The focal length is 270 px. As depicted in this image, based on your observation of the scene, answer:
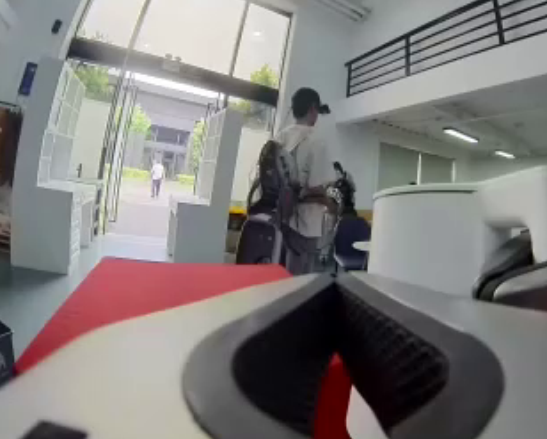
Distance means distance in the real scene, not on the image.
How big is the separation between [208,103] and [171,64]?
0.755 m

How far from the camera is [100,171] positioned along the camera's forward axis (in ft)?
10.278

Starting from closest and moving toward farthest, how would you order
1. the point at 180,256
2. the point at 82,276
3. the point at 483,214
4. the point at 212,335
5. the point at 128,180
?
the point at 212,335 → the point at 483,214 → the point at 82,276 → the point at 180,256 → the point at 128,180

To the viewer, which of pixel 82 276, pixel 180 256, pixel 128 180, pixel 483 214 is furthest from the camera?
pixel 128 180

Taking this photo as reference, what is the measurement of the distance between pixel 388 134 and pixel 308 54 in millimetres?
2056

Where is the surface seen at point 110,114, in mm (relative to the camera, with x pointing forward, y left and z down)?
(3062, 2126, -1213)

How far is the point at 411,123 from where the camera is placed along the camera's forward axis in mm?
3940

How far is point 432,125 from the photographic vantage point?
3.790 m

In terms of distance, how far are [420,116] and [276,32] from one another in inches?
104.82

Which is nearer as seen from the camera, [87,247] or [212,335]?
[212,335]

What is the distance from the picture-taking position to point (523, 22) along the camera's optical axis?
1407mm

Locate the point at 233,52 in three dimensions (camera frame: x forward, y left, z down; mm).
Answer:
(3389, 657, -2366)

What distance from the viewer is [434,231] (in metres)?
0.174

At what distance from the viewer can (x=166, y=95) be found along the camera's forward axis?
3393 millimetres

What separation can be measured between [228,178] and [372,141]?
2887 mm

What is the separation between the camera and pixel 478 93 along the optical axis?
2.054 meters

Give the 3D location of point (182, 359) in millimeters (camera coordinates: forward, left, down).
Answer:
(69, 24, 37)

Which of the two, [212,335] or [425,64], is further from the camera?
[425,64]

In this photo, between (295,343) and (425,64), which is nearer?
(295,343)

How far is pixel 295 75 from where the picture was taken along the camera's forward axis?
3594 millimetres

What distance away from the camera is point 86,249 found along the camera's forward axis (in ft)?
8.622

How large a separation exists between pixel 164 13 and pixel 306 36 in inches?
85.88

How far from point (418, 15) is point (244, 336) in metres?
4.072
